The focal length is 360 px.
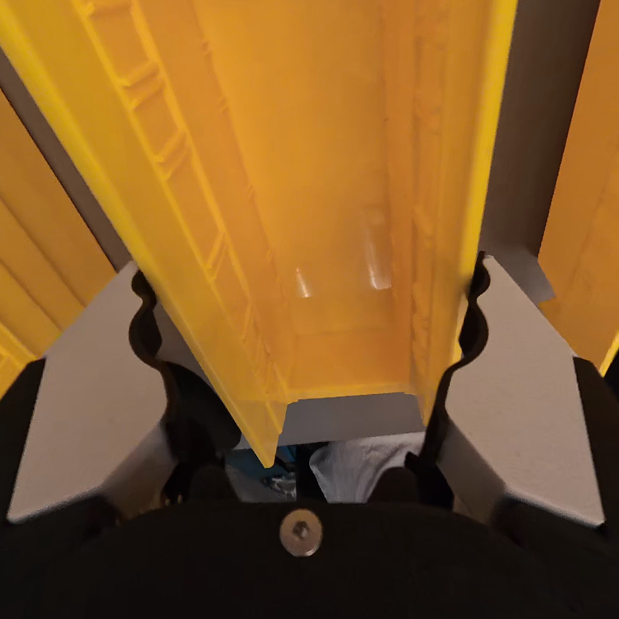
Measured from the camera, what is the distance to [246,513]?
0.181 feet

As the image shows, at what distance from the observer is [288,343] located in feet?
0.846

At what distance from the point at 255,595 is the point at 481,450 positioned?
0.042m

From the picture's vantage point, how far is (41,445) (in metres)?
0.068

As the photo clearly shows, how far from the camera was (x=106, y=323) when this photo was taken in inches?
3.73

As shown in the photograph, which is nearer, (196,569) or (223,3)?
(196,569)

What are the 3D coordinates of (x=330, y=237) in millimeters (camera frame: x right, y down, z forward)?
(13, -46, 224)

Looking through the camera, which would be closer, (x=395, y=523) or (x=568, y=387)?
(x=395, y=523)

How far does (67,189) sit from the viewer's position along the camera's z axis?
23.7 cm

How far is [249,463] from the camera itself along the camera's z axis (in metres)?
2.351

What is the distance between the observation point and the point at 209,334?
0.151 m

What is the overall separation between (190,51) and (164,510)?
0.510 ft

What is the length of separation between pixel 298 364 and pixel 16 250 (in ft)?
0.616

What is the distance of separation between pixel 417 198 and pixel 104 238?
0.752 ft

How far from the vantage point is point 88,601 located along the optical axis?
48mm

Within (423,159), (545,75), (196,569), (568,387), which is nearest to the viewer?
(196,569)

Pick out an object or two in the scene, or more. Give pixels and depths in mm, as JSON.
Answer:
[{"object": "narrow yellow bin", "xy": [301, 82], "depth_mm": 163}]

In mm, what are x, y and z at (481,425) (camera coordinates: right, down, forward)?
(32, 21, 70)
